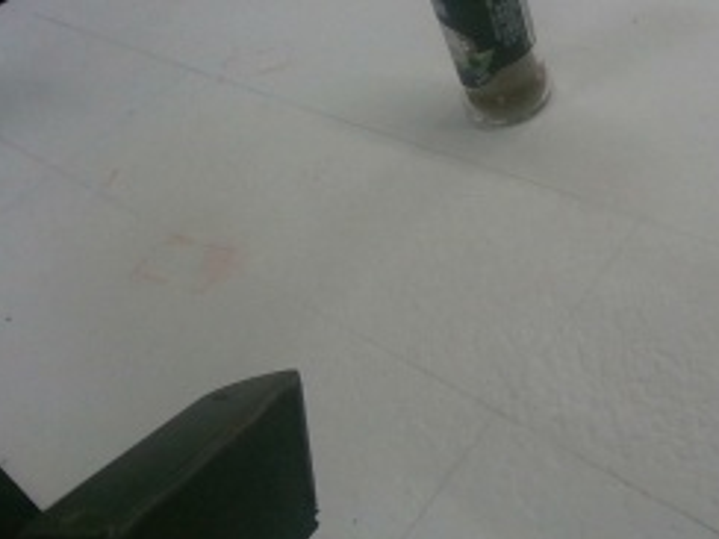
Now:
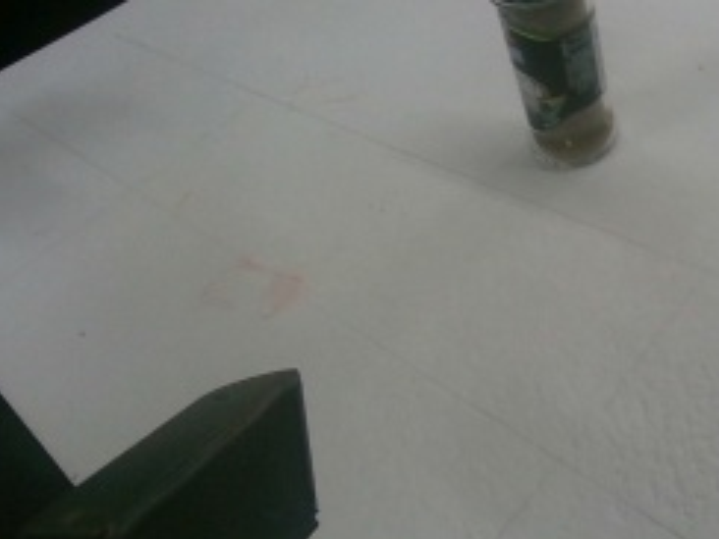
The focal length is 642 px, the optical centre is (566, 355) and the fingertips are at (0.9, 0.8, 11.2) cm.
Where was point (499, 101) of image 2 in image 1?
[431, 62]
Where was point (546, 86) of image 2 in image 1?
[473, 40]
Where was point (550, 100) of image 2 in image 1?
[478, 54]
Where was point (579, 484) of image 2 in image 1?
[517, 433]
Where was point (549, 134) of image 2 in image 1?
[481, 90]
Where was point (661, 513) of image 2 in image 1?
[598, 456]
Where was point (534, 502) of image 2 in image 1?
[473, 453]
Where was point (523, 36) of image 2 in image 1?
out of view
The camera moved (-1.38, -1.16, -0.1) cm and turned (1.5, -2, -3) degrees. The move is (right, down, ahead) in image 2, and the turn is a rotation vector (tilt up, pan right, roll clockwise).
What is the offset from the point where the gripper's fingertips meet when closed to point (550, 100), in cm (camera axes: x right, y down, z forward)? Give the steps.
In image 1: (478, 54)
Lens distortion: small
With the camera's turn undone = (478, 54) rotated by (-1.5, 2, 3) degrees = (517, 72)
Disparity in x = 517 - 550 = -33 px
Pixels from centre = 517 - 566 = -49 px
Depth = (focal length · move right - pixels from centre · move ahead) / disparity = (642 · (-1.38) - (-49) · (-0.1)) / (-33) = (-885.96 - 4.9) / (-33) = -890.86 / (-33) = 27.0 cm
Right of the camera = (x - centre x) · depth / focal length = (550 - 566) · 27.0 / 642 = -0.7 cm
Down from the camera = (y - centre y) · depth / focal length = (100 - 355) · 27.0 / 642 = -10.7 cm
From the fingertips = (right, down, depth) - fingertips = (-0.7, -10.7, 27.0) - (0.9, 0.8, 11.2) = (-1.6, -11.5, 15.8) cm
Between the fingers? no
